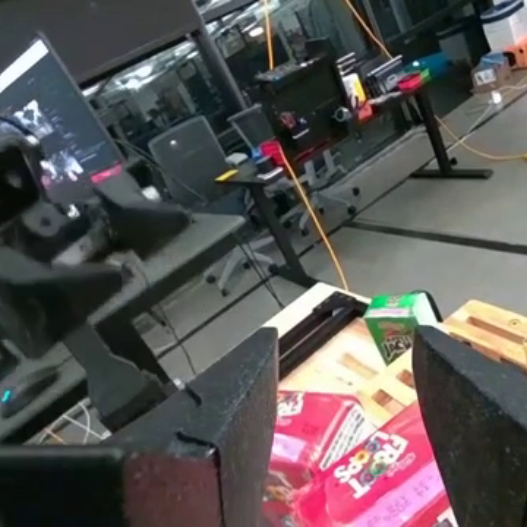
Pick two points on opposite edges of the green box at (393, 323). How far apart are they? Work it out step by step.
True size ≈ 8.1 cm
Endpoints: (371, 335), (430, 306)
Size in pixels = √((430 − 371)² + (335 − 306)²) = 66 px
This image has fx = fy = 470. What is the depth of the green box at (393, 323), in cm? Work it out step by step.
Distance from the camera = focal length × true size / size in pixels = 470 × 8.1 / 66 = 57.7 cm
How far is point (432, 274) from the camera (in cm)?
244.4
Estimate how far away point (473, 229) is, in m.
2.67
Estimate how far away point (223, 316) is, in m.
3.01
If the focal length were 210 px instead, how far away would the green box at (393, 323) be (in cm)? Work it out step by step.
Distance from the camera = focal length × true size / size in pixels = 210 × 8.1 / 66 = 25.8 cm
